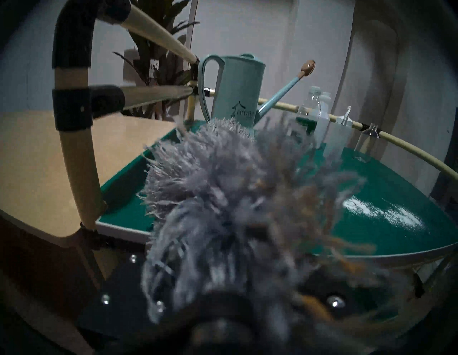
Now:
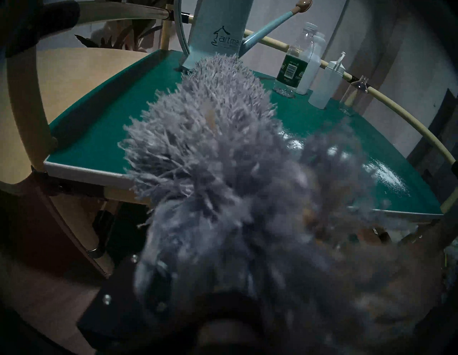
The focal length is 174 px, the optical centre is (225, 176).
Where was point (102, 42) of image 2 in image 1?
[134, 110]
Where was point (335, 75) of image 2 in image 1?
[344, 128]
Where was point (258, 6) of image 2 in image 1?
[268, 71]
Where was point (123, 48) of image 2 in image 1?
[153, 116]
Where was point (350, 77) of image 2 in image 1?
[360, 126]
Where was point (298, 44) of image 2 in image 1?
[306, 105]
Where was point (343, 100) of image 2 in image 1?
[357, 148]
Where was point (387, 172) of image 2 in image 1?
[407, 215]
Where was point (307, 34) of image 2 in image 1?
[313, 97]
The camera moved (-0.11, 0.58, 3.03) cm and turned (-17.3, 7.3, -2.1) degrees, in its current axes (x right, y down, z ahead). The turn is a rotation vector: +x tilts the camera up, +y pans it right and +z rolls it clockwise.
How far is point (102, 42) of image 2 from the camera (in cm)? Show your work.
Match in image 1: (134, 110)
Lens distortion: too large to triangulate
Estimated depth: about 95.3 cm
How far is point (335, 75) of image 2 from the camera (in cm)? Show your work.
Match in image 1: (344, 128)
Lens distortion: too large to triangulate
Estimated depth: about 40.2 cm
